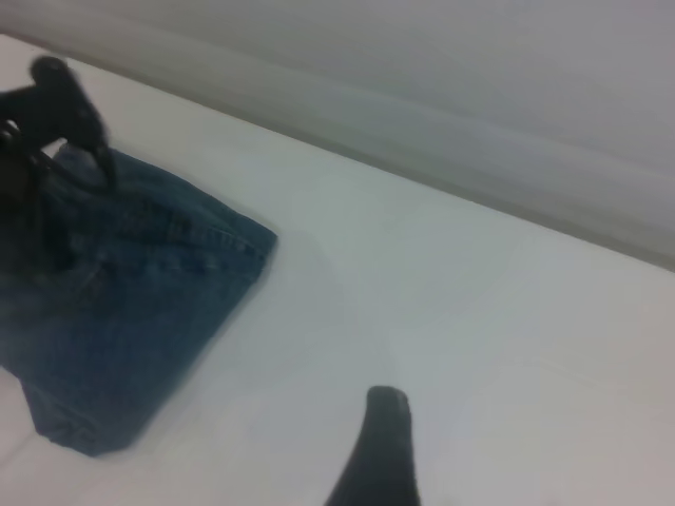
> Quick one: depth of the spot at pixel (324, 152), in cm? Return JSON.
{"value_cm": 69.1}
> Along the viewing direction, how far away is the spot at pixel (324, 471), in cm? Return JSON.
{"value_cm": 55.3}
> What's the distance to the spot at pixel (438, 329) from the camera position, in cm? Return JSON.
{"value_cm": 60.2}
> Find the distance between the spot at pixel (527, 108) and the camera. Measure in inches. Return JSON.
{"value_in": 23.9}
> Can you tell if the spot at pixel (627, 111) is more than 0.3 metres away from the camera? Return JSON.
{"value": true}
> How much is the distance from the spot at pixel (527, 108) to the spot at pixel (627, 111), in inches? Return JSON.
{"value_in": 3.4}
